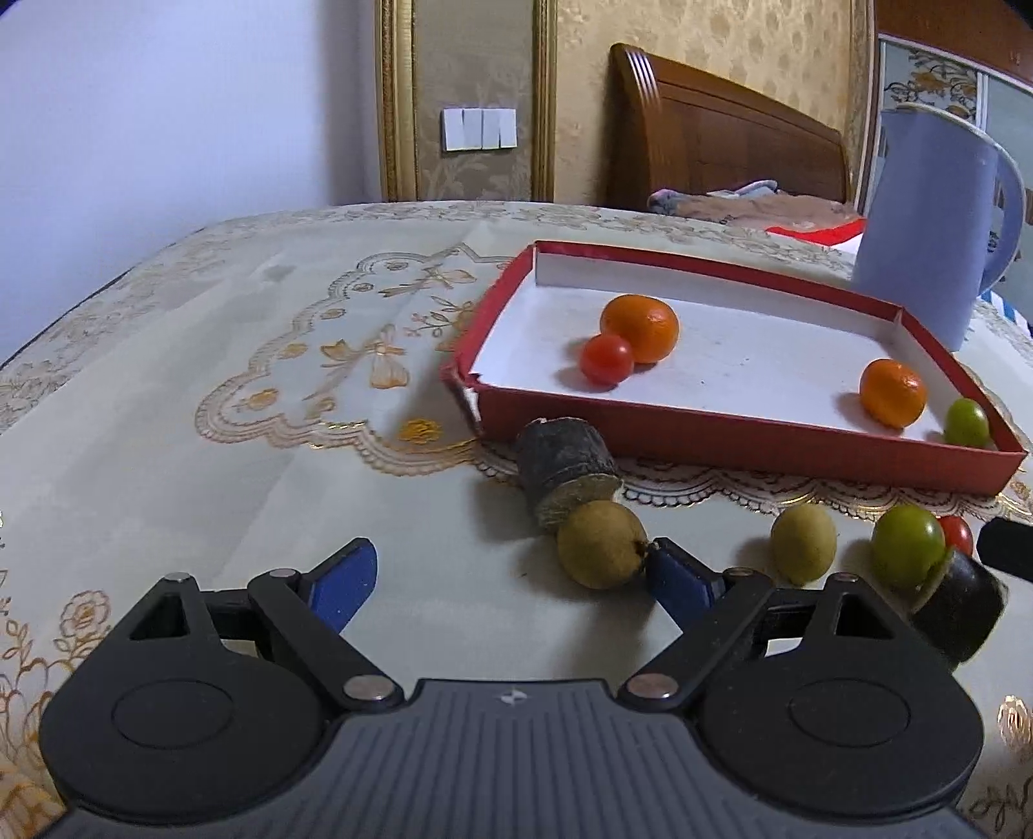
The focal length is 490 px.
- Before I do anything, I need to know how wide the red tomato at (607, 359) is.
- 3 cm
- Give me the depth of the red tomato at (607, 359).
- 24 cm
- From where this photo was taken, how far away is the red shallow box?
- 25 cm
